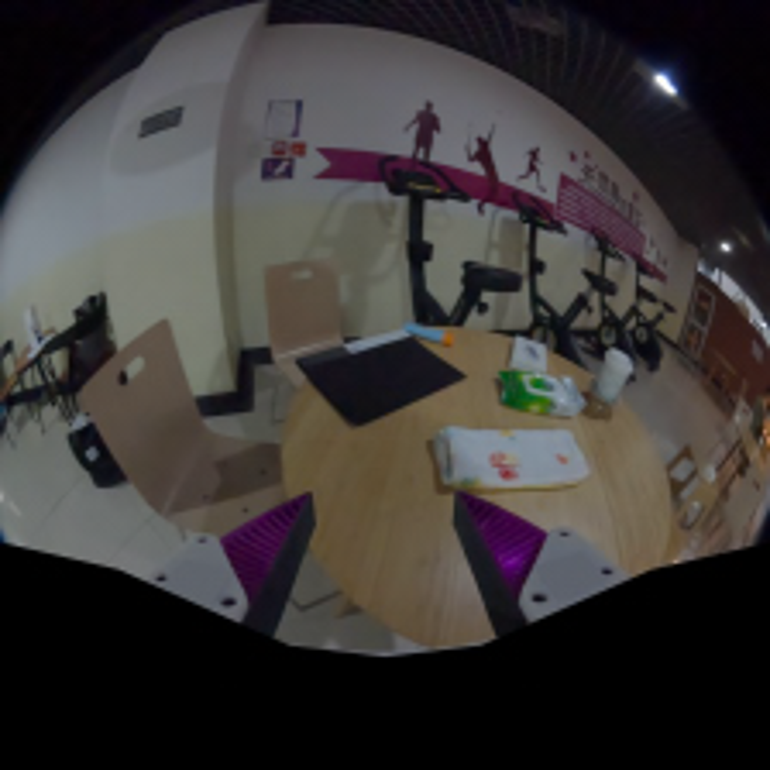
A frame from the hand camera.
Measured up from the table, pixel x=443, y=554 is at 0 cm.
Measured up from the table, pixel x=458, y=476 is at 3 cm.
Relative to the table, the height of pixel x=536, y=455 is 2 cm.
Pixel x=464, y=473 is 3 cm above the table.
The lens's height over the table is 37 cm.
